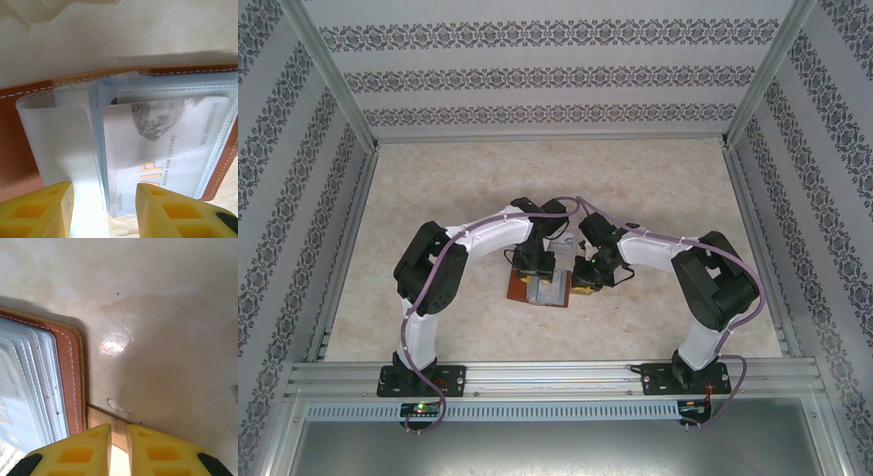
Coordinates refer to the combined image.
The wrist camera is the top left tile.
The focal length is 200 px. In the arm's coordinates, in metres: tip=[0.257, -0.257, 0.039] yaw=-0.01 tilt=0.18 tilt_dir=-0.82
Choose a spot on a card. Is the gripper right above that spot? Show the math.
Card: at (171, 148)
Going straight down, the gripper lands at: (102, 176)
Gap right in the image ≈ 0.035 m
Gap up in the image ≈ 0.014 m
Image right, in the arm's axes = (cos(yaw), sin(yaw)) = (cos(-0.01), sin(-0.01)) = (1.000, -0.010)
Image up, in the arm's axes = (-sin(yaw), cos(yaw)) = (0.010, 1.000)
Move = gap right * image right + gap up * image up = 0.035 * (1.000, -0.010) + 0.014 * (0.010, 1.000) = (0.035, 0.014) m
New position = tip + move = (0.257, -0.257) + (0.035, 0.014) = (0.292, -0.243) m
Distance to move = sqrt(0.035^2 + 0.014^2) = 0.038 m
Lined up (within 0.02 m)? 0.038 >= 0.02, so no
